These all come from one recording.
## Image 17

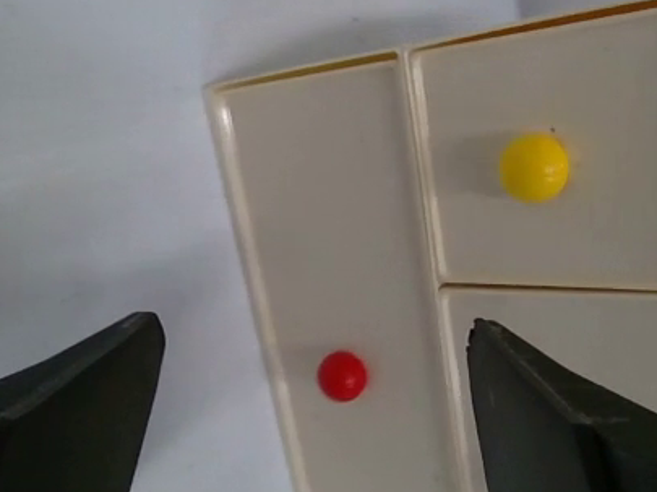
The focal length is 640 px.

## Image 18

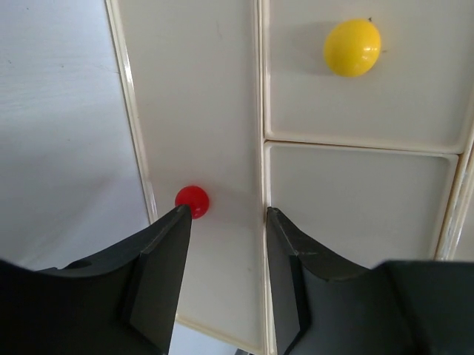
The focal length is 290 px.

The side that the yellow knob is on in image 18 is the right.
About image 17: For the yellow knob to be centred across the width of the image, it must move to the left.
